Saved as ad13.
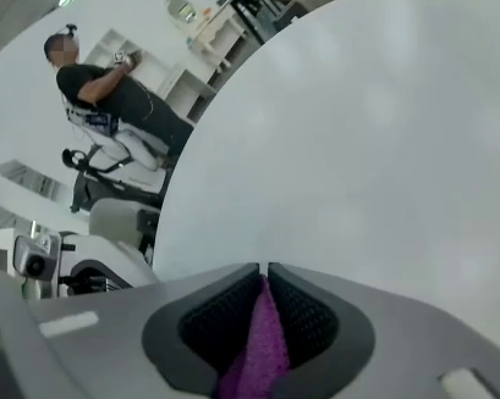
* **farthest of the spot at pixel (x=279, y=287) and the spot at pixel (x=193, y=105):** the spot at pixel (x=193, y=105)
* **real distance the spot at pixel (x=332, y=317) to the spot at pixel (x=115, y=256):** 162 mm
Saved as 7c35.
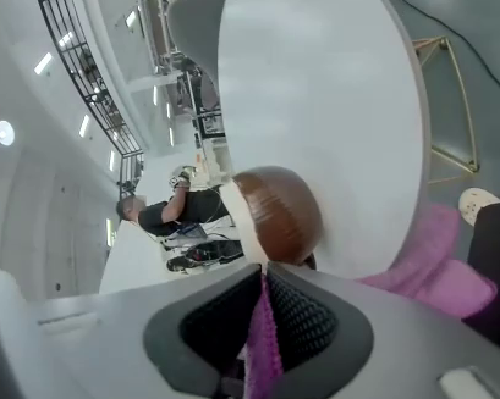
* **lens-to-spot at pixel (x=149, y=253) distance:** 2973 mm
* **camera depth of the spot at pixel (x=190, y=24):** 457 mm
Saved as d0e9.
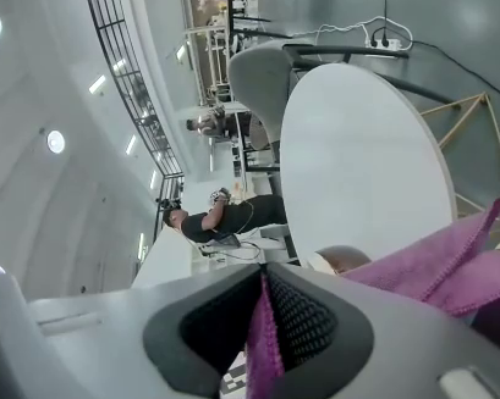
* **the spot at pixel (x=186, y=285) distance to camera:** 83 mm
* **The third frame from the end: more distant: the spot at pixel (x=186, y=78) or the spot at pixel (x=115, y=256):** the spot at pixel (x=186, y=78)
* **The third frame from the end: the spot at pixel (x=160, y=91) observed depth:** 2165 mm
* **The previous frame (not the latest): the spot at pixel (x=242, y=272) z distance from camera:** 100 mm
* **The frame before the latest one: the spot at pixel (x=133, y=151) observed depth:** 5246 mm
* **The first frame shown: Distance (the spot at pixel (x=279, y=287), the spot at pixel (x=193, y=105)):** 3143 mm
